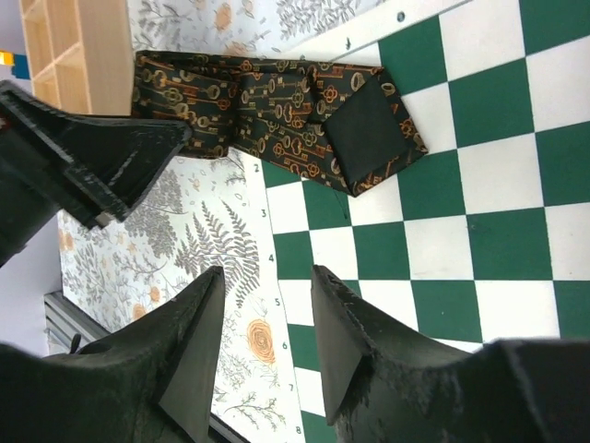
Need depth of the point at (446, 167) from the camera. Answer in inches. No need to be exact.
9 in
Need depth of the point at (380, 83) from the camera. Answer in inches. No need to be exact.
10 in
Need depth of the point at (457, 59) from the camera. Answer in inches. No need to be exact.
9 in
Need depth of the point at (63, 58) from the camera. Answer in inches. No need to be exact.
16 in
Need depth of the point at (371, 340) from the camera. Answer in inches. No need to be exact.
3 in
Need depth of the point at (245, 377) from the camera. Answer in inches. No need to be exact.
15 in
